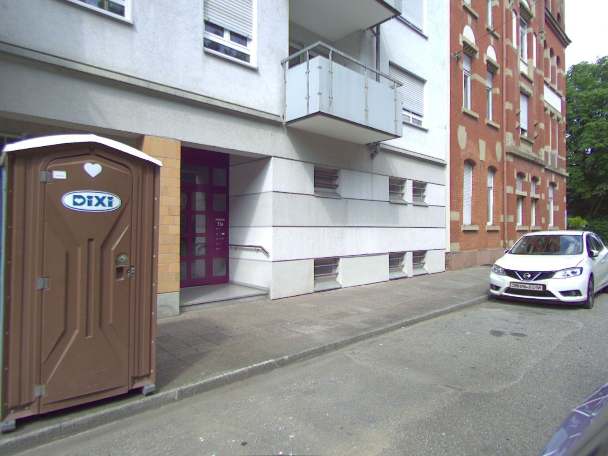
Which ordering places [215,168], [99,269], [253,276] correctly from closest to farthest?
[99,269] < [253,276] < [215,168]

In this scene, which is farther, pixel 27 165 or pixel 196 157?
pixel 196 157

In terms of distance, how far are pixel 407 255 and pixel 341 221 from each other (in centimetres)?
314

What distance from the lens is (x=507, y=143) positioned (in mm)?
16724

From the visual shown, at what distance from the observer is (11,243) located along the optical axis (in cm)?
265

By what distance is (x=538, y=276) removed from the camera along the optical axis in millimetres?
7696

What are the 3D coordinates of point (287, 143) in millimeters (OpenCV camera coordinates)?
(-344, -1708, 7846)

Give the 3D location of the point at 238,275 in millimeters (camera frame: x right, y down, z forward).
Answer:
(-1493, 1031, 8455)

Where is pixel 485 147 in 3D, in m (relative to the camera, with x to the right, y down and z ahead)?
(7.04, -3.03, 15.10)

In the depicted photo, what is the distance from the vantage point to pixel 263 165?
7794 millimetres

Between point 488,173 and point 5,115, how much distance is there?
50.3ft

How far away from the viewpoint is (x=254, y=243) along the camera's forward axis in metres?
8.02

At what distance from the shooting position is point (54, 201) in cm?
282

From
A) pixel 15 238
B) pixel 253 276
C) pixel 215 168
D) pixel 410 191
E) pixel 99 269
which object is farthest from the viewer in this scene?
pixel 410 191

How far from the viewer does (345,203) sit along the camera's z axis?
30.3ft

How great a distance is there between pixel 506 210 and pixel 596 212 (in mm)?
31196

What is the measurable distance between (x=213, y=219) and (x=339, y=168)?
3.22 meters

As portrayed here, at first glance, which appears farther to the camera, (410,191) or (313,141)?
(410,191)

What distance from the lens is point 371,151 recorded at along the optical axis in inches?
391

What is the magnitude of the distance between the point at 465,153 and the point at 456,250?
3.38 m

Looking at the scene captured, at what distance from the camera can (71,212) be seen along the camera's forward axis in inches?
113

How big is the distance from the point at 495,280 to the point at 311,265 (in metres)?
3.97

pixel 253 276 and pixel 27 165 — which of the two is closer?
pixel 27 165
